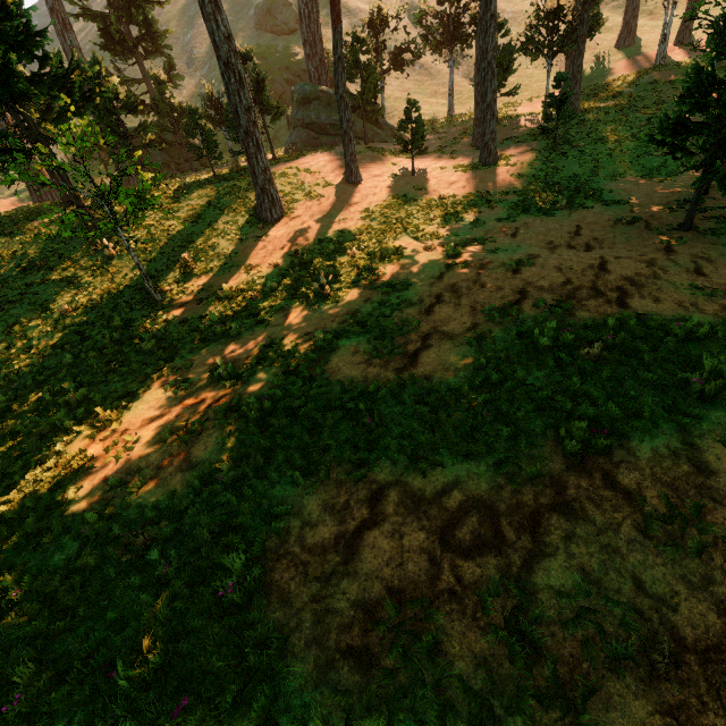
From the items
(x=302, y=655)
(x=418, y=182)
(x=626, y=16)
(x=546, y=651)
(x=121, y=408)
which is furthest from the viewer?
(x=626, y=16)

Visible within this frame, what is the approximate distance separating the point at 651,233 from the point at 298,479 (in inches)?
537

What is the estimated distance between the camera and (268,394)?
7.91m

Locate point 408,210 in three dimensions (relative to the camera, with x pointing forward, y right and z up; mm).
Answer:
(16969, 2148, 7132)

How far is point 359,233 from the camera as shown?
15164 mm

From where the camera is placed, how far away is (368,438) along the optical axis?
6.26 m

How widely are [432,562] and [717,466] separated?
3902 millimetres

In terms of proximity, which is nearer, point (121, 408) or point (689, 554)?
point (689, 554)

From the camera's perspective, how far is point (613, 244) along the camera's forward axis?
38.5 feet

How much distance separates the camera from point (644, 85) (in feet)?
79.0

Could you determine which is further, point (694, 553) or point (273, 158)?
point (273, 158)

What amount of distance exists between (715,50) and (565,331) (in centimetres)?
979

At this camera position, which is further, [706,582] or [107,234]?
[107,234]

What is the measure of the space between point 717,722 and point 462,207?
17594mm

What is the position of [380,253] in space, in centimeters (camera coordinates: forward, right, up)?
(1326, 64, 400)

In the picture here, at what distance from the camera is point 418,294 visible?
34.3 feet

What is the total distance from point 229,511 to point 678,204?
1814 centimetres

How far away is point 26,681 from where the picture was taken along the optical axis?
420 centimetres

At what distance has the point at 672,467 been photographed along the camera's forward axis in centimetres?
480

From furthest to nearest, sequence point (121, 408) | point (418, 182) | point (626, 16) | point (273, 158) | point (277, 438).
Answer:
point (626, 16) > point (273, 158) > point (418, 182) > point (121, 408) > point (277, 438)

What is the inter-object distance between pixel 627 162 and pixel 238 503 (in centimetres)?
2386

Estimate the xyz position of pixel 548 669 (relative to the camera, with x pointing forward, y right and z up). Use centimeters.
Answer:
(360, 184, -305)

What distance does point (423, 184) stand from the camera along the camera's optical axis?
19.4 meters
